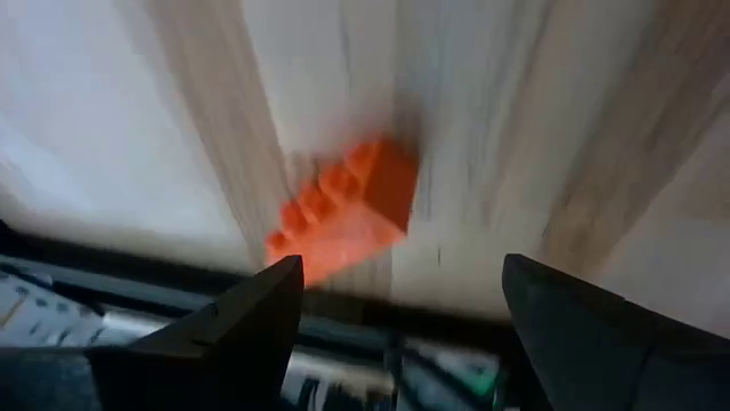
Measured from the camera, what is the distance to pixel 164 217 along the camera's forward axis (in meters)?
0.21

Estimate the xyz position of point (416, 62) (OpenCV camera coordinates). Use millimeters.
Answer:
(14, -44, 111)

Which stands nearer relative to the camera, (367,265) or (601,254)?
(601,254)

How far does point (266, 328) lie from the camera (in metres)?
0.08

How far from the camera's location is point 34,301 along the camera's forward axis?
301 mm

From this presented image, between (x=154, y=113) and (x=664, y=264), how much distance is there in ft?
0.72

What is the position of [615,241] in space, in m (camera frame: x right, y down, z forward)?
(0.100, 0.013, 0.149)

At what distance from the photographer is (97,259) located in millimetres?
260

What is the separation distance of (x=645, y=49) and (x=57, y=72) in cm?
20.0

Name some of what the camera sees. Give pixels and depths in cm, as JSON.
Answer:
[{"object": "orange block", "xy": [348, 211], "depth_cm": 12.4}]

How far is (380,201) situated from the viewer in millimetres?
123

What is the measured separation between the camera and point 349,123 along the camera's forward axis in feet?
0.44

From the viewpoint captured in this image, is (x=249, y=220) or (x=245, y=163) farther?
(x=249, y=220)

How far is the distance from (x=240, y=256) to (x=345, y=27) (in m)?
0.16

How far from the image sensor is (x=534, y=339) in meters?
0.09

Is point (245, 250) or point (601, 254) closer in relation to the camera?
point (601, 254)

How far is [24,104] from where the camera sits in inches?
6.33

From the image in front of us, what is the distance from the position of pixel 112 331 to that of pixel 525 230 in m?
0.35
